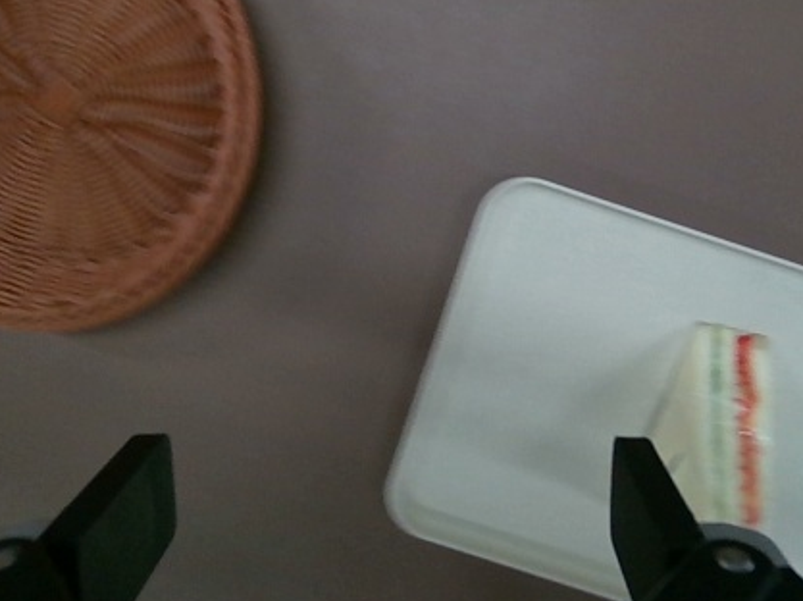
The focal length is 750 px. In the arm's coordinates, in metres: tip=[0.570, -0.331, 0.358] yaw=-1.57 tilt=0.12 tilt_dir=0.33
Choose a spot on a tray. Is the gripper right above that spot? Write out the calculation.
Tray: pixel (545, 370)
Where the gripper would land: (453, 254)
Gap right in the image: about 0.064 m
Gap up in the image: about -0.082 m
Image right, in the arm's axes = (cos(yaw), sin(yaw)) = (cos(-1.57), sin(-1.57)) = (0.001, -1.000)
Image up, in the arm's axes = (-sin(yaw), cos(yaw)) = (1.000, 0.001)
Move = gap right * image right + gap up * image up = 0.064 * (0.001, -1.000) + (-0.082) * (1.000, 0.001) = (-0.082, -0.064) m
Target = tip + move = (0.570, -0.331) + (-0.082, -0.064) = (0.488, -0.395) m
Length of the move = sqrt((-0.082)^2 + (-0.064)^2) = 0.104 m
Lined up (within 0.02 m)? 0.104 >= 0.02, so no
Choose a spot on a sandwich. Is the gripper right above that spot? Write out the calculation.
Sandwich: pixel (728, 399)
Where the gripper would land: (453, 254)
Gap right in the image: about 0.190 m
Gap up in the image: about -0.102 m
Image right, in the arm's axes = (cos(yaw), sin(yaw)) = (cos(-1.57), sin(-1.57)) = (0.001, -1.000)
Image up, in the arm's axes = (-sin(yaw), cos(yaw)) = (1.000, 0.001)
Move = gap right * image right + gap up * image up = 0.190 * (0.001, -1.000) + (-0.102) * (1.000, 0.001) = (-0.102, -0.190) m
Target = tip + move = (0.570, -0.331) + (-0.102, -0.190) = (0.468, -0.521) m
Length of the move = sqrt((-0.102)^2 + (-0.190)^2) = 0.216 m
Lined up (within 0.02 m)? 0.216 >= 0.02, so no
